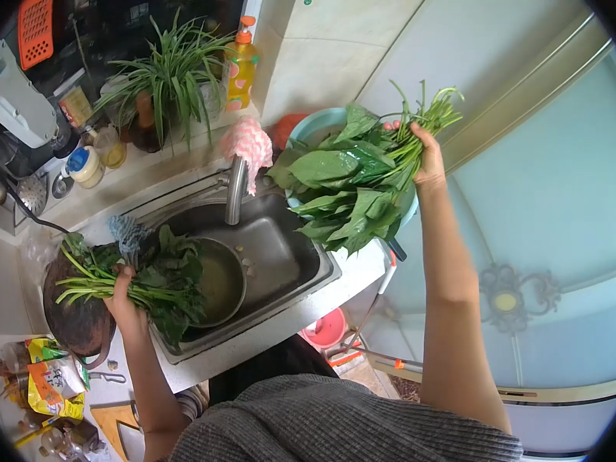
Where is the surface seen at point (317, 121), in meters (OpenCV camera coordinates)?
(0.023, -0.250, 0.504)

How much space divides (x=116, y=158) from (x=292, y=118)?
0.498 m

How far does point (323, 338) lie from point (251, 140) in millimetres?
1247

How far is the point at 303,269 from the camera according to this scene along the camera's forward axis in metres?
0.846

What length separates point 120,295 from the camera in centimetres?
25.0

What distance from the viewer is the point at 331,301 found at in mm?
690

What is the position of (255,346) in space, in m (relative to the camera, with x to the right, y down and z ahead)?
(-0.141, 0.312, 0.576)

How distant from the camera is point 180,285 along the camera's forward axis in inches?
14.32

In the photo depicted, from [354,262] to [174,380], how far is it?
2.152 feet

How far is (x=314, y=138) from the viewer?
527 mm

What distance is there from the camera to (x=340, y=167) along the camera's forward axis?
0.351 m

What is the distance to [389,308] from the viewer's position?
3.245ft

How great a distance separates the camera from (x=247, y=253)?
842 mm

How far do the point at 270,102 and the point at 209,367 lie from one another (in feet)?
2.327

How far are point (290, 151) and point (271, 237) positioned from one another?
0.473m

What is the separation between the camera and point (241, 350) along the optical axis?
55.8 centimetres

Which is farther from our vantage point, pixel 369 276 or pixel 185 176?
pixel 369 276

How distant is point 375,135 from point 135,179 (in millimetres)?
592

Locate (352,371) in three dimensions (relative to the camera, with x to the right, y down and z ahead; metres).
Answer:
(0.291, 0.905, 1.314)
